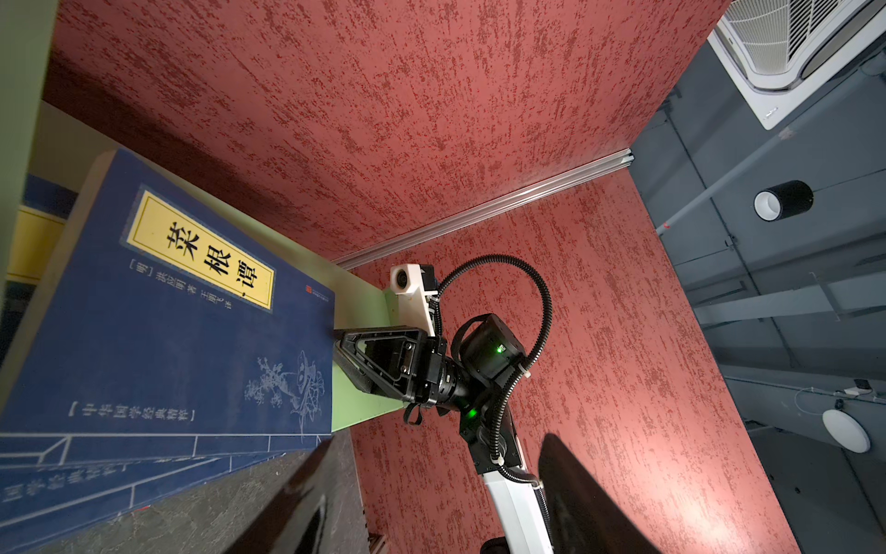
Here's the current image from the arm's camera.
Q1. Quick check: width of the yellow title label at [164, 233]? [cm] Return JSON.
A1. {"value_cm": 2.6}

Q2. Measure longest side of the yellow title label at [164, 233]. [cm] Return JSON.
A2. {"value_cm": 9.0}

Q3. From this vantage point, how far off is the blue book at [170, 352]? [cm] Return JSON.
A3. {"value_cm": 15.3}

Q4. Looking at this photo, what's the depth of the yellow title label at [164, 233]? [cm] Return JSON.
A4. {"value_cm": 16.0}

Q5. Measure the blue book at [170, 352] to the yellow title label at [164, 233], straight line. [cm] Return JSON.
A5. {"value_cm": 5.7}

